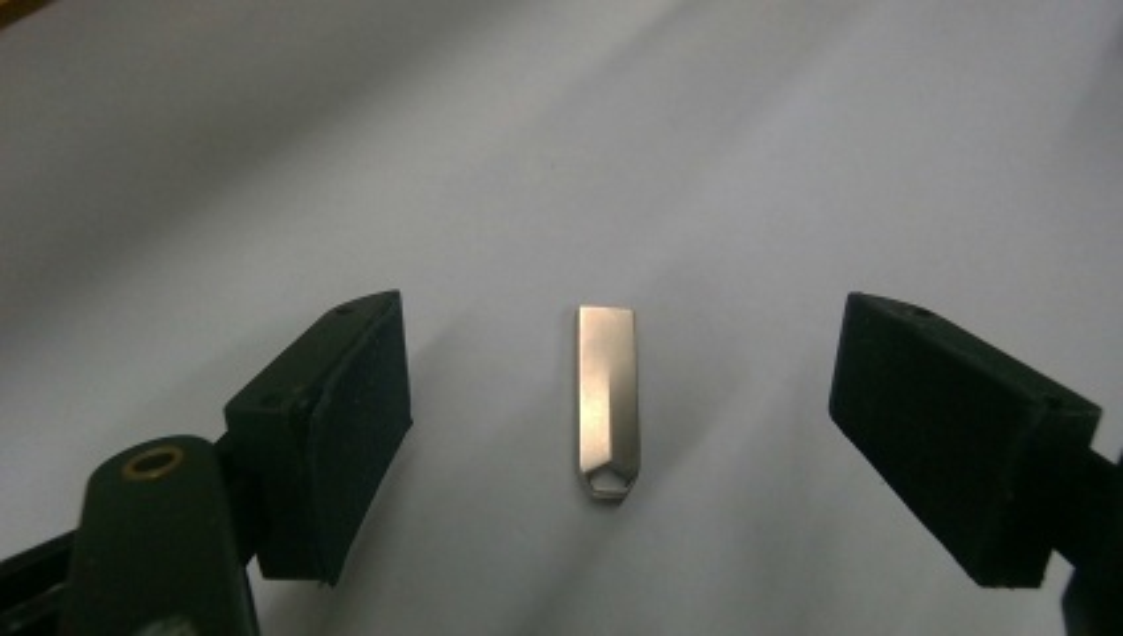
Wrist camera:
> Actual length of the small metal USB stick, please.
roughly 3.9 cm
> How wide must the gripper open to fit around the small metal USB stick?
roughly 1.2 cm
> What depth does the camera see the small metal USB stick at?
roughly 11.7 cm
